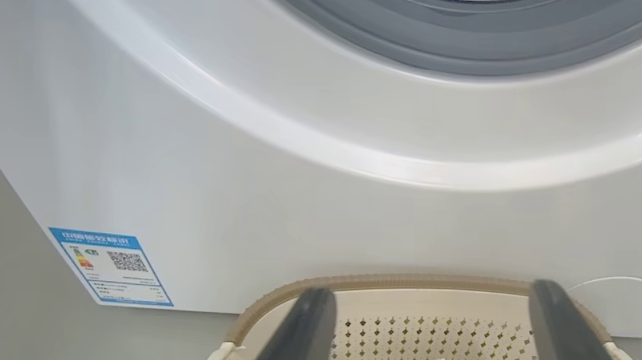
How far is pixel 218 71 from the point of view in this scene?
308 mm

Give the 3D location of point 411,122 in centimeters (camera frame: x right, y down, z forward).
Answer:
(5.8, -3.7, 31.5)

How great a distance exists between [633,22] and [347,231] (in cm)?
23.6

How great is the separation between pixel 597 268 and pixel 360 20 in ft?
0.908

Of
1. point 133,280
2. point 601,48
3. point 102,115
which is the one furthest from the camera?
point 133,280

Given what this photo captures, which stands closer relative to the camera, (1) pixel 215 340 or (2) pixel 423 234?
(2) pixel 423 234

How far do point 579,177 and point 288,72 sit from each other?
199mm

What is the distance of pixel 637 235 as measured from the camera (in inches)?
13.28

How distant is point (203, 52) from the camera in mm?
301

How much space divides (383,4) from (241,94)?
9.9 cm

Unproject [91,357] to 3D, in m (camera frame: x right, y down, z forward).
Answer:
(-0.197, 0.157, 0.483)

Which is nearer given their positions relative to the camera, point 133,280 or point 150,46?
point 150,46

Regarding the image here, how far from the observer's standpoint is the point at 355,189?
0.343 meters

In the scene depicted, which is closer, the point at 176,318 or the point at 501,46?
the point at 501,46

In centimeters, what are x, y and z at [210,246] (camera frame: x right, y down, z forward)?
(-8.2, 5.2, 40.8)

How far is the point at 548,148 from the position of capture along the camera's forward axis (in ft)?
1.024

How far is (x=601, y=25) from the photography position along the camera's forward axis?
0.835ft

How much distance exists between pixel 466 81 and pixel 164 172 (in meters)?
0.203

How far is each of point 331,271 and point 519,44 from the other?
233 millimetres

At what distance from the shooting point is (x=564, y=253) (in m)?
0.364

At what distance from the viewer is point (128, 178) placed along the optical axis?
14.30 inches

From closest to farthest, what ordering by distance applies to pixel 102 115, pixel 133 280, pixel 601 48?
pixel 601 48 < pixel 102 115 < pixel 133 280

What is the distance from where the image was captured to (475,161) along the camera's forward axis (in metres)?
0.328
